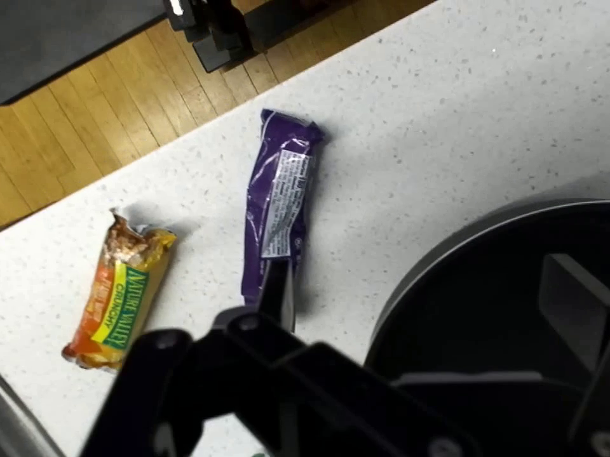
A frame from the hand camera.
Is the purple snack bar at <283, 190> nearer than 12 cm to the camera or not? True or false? False.
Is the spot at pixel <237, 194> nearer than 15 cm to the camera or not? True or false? False.
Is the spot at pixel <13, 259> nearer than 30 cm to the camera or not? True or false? False.
